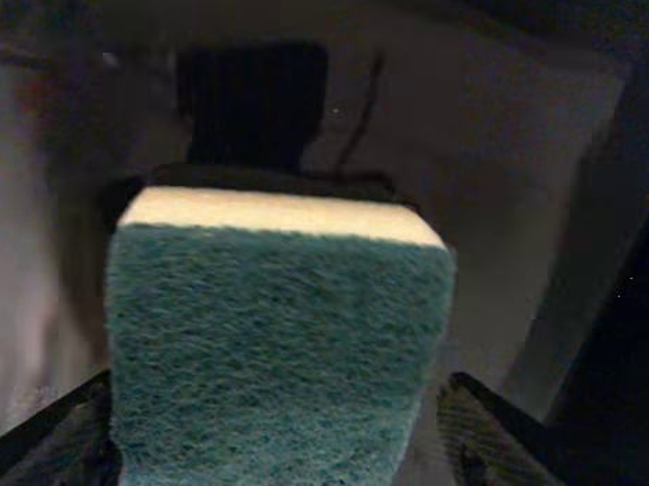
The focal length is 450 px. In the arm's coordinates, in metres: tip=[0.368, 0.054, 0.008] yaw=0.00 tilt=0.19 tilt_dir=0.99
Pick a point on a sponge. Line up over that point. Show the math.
Sponge: pixel (281, 306)
Going straight down, the gripper lands at: (279, 396)
Error right in the image ≈ -0.001 m
Error up in the image ≈ 0.027 m
Image right, in the arm's axes = (cos(yaw), sin(yaw)) = (cos(0.00), sin(0.00)) = (1.000, 0.000)
Image up, in the arm's axes = (-sin(yaw), cos(yaw)) = (0.000, 1.000)
Move = error right × image right + error up × image up = -0.001 × (1.000, 0.000) + 0.027 × (0.000, 1.000) = (-0.001, 0.027) m
Target = tip + move = (0.368, 0.054) + (-0.001, 0.027) = (0.367, 0.081) m
Length of the move = √((-0.001)² + 0.027²) = 0.027 m
Already lined up (within 0.02 m)? 0.027 ≥ 0.02, so no
